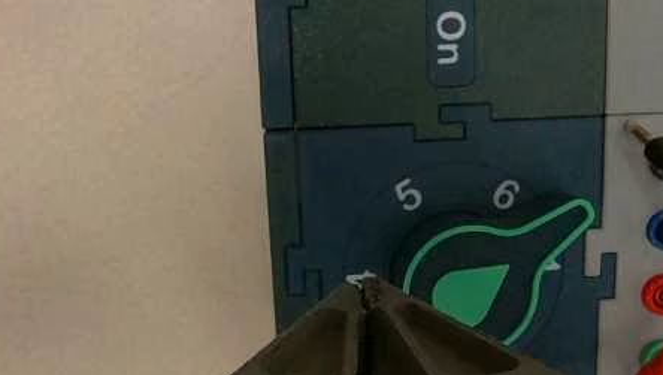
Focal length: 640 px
Question: In the actual world, the green teardrop-shaped knob at (489, 283) is how far from the spot at pixel (566, 23)? Answer in centimetres.
Answer: 8.5 cm

Question: From the spot at pixel (590, 212), how far is the spot at pixel (607, 3)? Answer in centimetres.
Answer: 6.7 cm

Question: Give the depth of the green teardrop-shaped knob at (489, 283) relative to the camera. Answer in centimetres.
Answer: 19.0 cm

Question: How far back from the lens is the spot at pixel (647, 224)? Answer in centimetres.
Answer: 21.0 cm

Question: I need the actual distance from the spot at pixel (580, 295) to the spot at pixel (415, 272), not the on-screen one. Answer in centimetres.
Answer: 6.5 cm

Question: What's the depth of the spot at pixel (607, 3) in this frame? Answer in centimetres.
Answer: 19.8 cm

